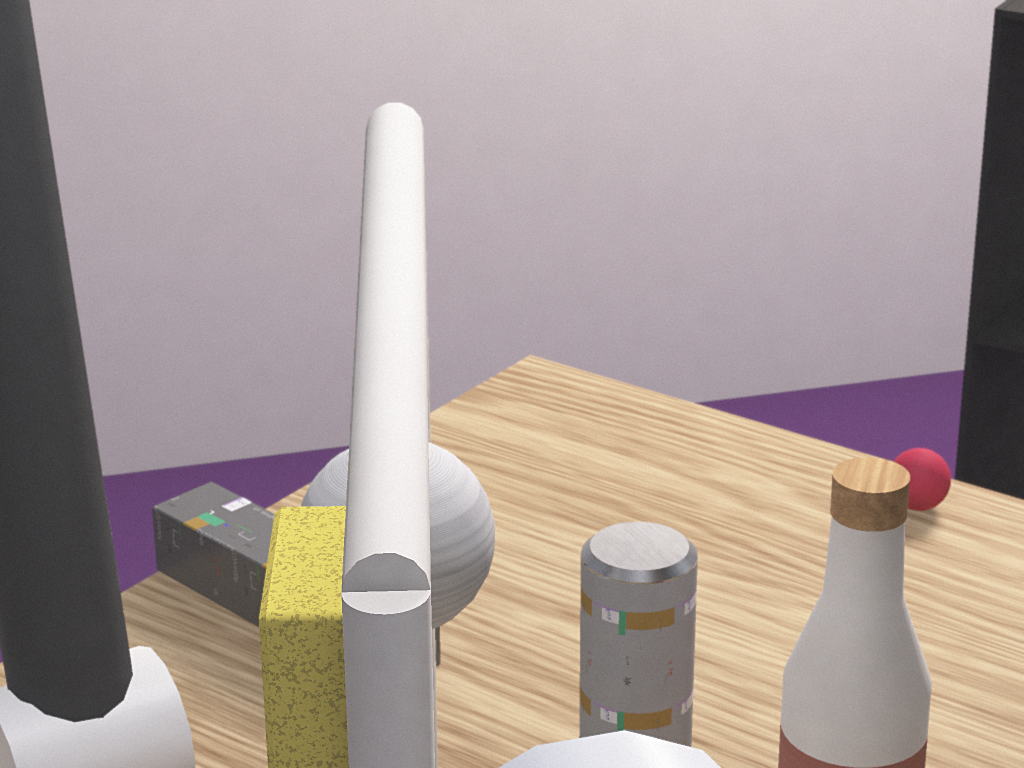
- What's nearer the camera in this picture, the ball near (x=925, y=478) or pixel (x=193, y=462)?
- The ball near (x=925, y=478).
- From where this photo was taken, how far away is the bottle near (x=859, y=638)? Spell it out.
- Nine hundred eleven millimetres.
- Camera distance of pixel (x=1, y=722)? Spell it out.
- Nine hundred twenty-three millimetres.
